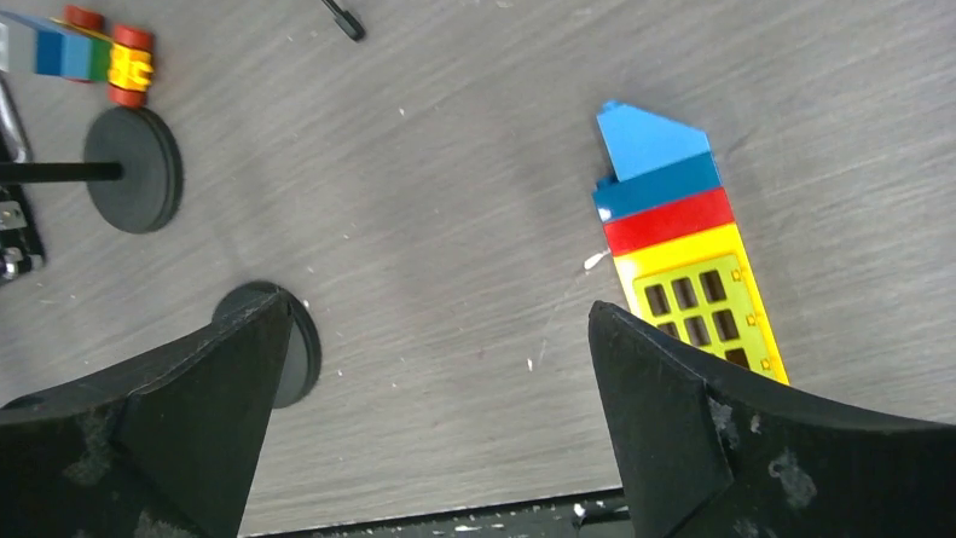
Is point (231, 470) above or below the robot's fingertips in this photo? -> below
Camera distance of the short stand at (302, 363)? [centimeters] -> ~41.5 centimetres
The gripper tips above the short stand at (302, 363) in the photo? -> yes
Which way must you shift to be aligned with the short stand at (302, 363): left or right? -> left
